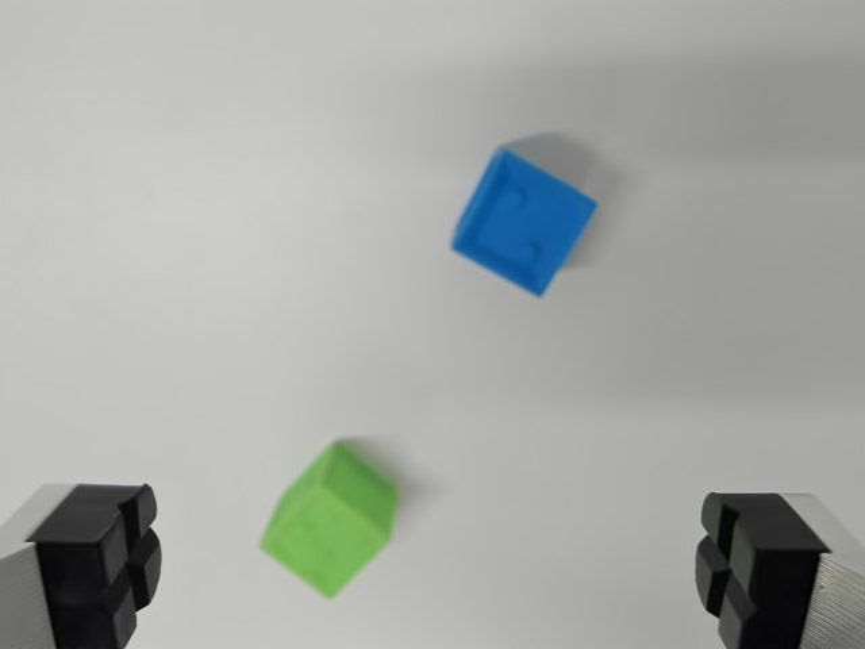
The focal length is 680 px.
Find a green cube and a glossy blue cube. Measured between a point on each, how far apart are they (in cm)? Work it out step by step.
Green cube: pixel (331, 521), depth ≈ 38.6 cm
Glossy blue cube: pixel (521, 226), depth ≈ 34.1 cm
Difference across the image ≈ 18.9 cm
Depth difference = 38.6 - 34.1 = 4.5 cm
Total distance = sqrt(difference across the image^2 + depth difference^2) = sqrt(18.9^2 + 4.5^2) = 19.4 cm
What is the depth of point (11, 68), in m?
0.372
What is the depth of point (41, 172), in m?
0.387
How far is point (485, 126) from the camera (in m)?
0.375
